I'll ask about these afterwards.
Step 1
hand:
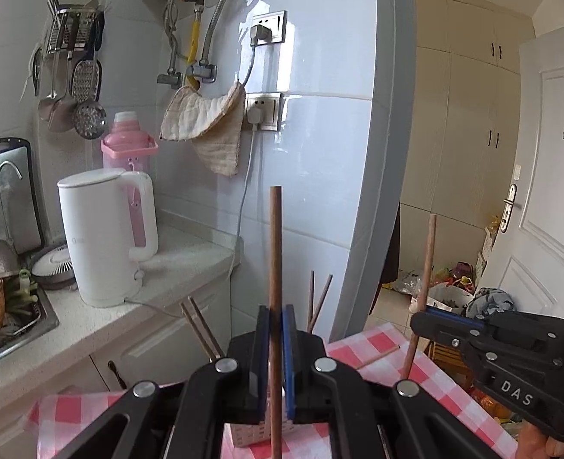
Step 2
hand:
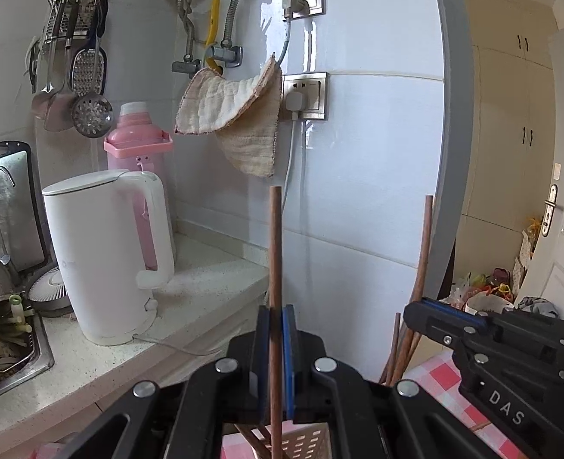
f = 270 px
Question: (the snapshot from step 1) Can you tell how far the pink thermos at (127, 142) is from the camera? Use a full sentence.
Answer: The distance from the camera to the pink thermos at (127, 142) is 528 millimetres.

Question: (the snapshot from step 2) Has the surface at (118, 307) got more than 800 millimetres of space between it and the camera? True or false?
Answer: False.

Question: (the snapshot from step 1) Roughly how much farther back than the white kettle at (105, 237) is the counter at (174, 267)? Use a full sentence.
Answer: The range offset of the counter at (174, 267) beyond the white kettle at (105, 237) is 196 millimetres.

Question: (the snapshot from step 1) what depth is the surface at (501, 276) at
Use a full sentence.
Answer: The depth of the surface at (501, 276) is 1145 millimetres.

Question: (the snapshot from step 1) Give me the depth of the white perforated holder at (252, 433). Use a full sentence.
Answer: The white perforated holder at (252, 433) appears at a camera distance of 287 millimetres.

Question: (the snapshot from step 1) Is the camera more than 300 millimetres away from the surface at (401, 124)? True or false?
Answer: True.

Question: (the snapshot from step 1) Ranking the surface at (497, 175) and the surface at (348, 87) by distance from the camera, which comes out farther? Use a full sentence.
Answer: Of the pair the surface at (497, 175) and the surface at (348, 87), the one farther out is the surface at (497, 175).

